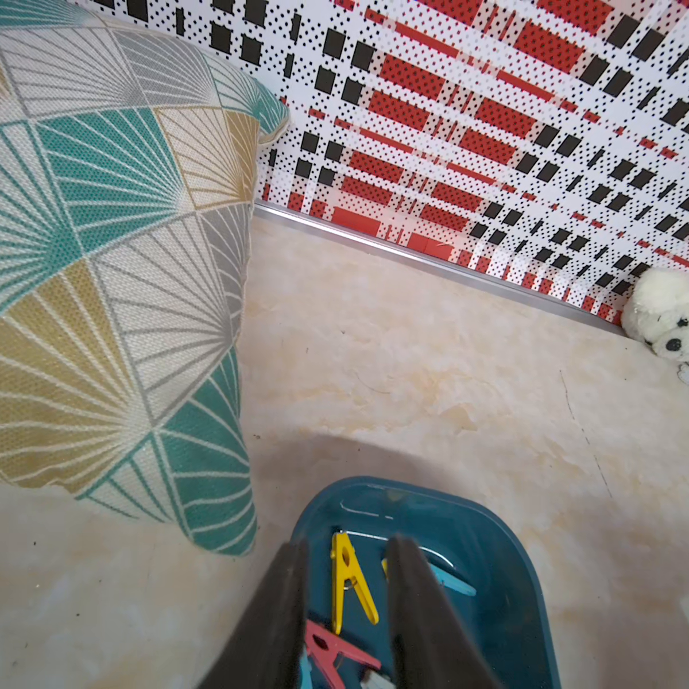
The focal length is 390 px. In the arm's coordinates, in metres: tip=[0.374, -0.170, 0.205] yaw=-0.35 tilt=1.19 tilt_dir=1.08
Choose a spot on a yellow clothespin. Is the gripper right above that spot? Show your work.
Yellow clothespin: at (351, 572)
Spot straight below the gripper: (237, 636)
Error right in the image: about 0.071 m
Error up in the image: about 0.035 m
Image right, in the arm's axes = (cos(yaw), sin(yaw)) = (cos(-0.35), sin(-0.35)) = (0.939, -0.343)
Image up, in the arm's axes = (-sin(yaw), cos(yaw)) = (0.343, 0.939)
Move = error right * image right + error up * image up = 0.071 * (0.939, -0.343) + 0.035 * (0.343, 0.939) = (0.079, 0.009) m
New position = tip + move = (0.374, -0.170) + (0.079, 0.009) = (0.453, -0.161) m
Length of the move = sqrt(0.079^2 + 0.009^2) = 0.080 m
Lined up (within 0.02 m)? 0.080 >= 0.02, so no
